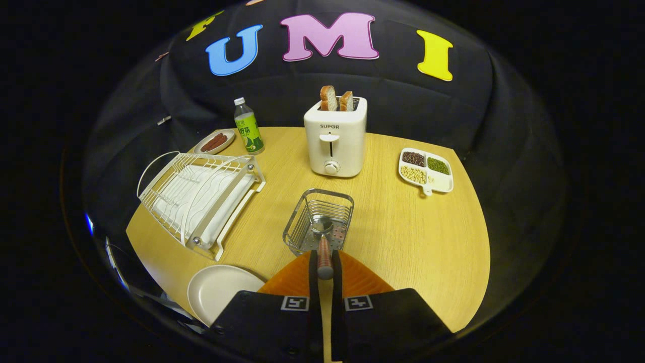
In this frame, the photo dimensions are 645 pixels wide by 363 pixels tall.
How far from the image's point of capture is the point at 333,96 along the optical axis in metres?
0.341

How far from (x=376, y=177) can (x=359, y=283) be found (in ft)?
1.026

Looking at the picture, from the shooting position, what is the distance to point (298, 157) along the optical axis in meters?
0.441

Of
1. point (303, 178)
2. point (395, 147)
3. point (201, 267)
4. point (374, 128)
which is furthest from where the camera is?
point (374, 128)

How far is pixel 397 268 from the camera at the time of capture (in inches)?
8.49

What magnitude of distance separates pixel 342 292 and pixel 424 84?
0.691 metres

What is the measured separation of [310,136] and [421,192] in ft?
0.900

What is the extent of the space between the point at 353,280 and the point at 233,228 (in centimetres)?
29.1

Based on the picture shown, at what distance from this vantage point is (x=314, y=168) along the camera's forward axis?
373 mm

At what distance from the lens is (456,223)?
0.851ft

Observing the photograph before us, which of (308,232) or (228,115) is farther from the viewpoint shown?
(228,115)

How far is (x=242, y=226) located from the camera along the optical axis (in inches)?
11.52

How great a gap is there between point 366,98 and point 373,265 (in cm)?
59.0

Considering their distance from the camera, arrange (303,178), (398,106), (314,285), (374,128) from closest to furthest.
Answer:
(314,285) → (303,178) → (398,106) → (374,128)

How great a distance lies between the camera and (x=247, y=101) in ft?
1.860

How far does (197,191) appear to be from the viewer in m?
0.352

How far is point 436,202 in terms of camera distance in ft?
0.987

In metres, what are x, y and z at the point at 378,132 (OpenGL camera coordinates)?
(0.210, 0.260, -0.621)

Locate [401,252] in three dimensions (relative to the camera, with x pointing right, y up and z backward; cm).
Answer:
(12.4, -12.3, -23.6)

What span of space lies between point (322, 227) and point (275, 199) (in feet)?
0.437

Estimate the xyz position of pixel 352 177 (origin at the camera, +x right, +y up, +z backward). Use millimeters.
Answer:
(59, 27, -373)

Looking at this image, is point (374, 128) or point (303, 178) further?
point (374, 128)
